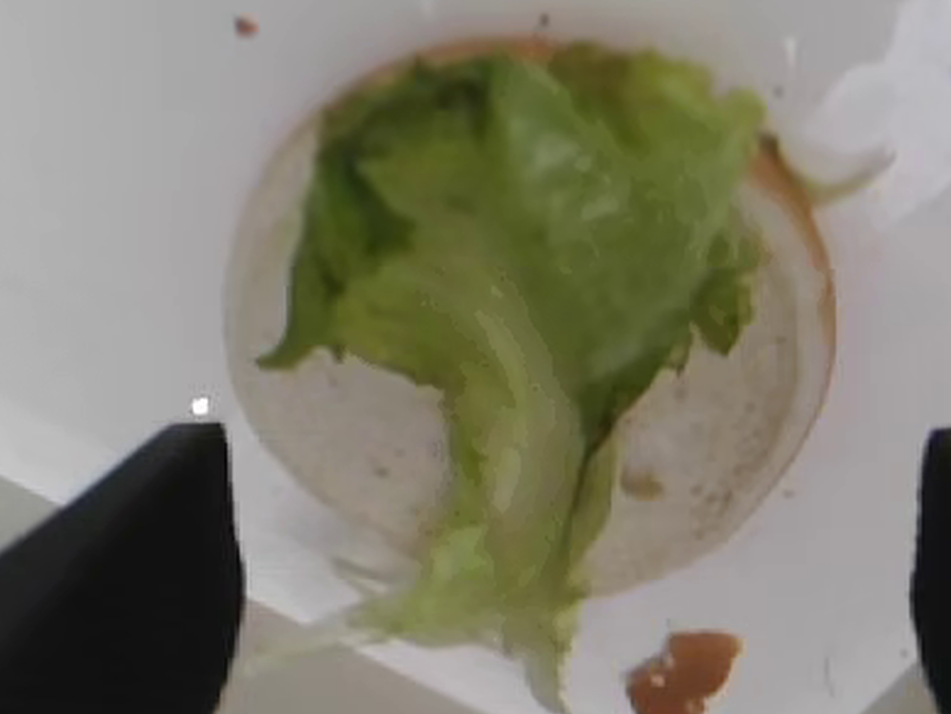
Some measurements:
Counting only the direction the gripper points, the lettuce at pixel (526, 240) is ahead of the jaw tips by 1.4 in.
